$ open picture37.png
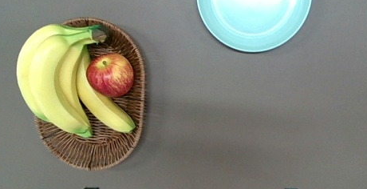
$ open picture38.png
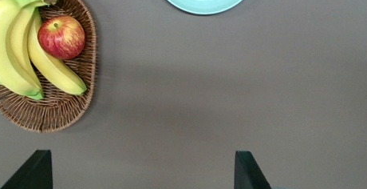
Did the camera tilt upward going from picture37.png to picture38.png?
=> no
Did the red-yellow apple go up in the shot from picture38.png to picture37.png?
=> no
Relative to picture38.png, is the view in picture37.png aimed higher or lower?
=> higher
